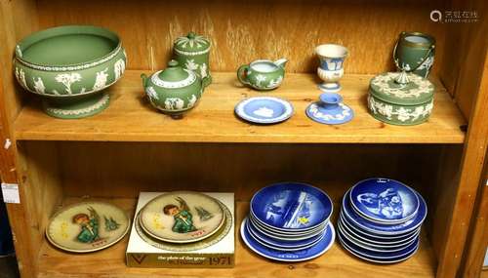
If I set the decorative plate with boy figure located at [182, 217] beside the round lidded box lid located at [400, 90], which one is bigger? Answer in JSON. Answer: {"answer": "decorative plate with boy figure"}
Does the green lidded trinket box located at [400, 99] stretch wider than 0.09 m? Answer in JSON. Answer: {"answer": true}
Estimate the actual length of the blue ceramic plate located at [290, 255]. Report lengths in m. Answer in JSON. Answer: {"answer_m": 0.19}
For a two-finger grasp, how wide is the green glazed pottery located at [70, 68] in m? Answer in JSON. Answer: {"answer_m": 0.22}
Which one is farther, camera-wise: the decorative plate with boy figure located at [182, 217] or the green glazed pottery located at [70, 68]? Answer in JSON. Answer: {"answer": "decorative plate with boy figure"}
